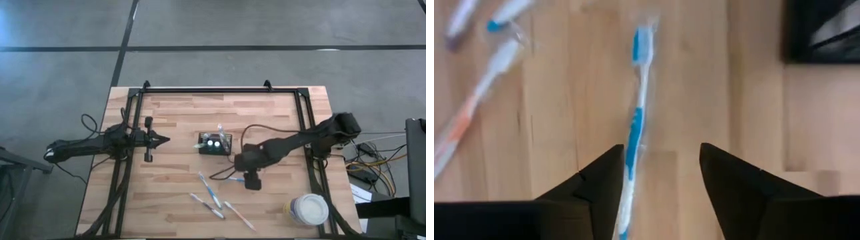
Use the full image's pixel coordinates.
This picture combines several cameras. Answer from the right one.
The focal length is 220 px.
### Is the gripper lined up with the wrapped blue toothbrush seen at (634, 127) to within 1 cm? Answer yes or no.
no

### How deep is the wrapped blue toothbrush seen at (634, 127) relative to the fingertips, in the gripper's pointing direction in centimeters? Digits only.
7.8

